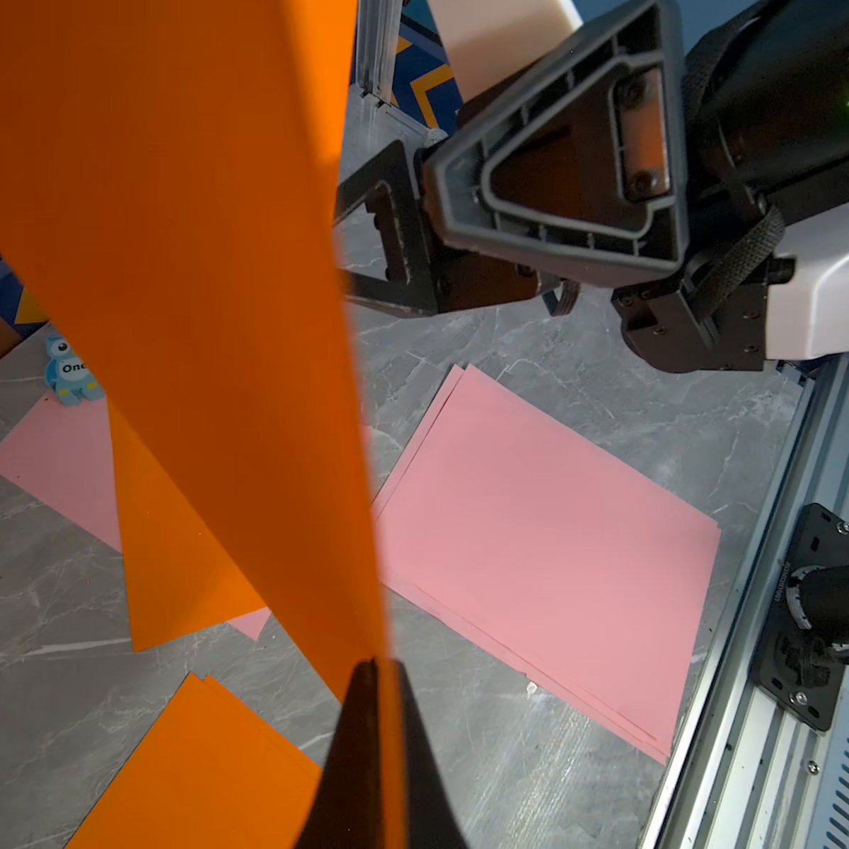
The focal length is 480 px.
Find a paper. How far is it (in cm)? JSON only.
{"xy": [531, 538], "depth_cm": 46.4}
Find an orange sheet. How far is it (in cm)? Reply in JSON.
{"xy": [192, 591], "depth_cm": 41.3}
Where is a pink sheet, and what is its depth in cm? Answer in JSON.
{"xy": [54, 455], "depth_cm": 44.4}
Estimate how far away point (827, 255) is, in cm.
18.9
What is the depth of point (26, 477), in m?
0.433
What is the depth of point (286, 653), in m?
0.402
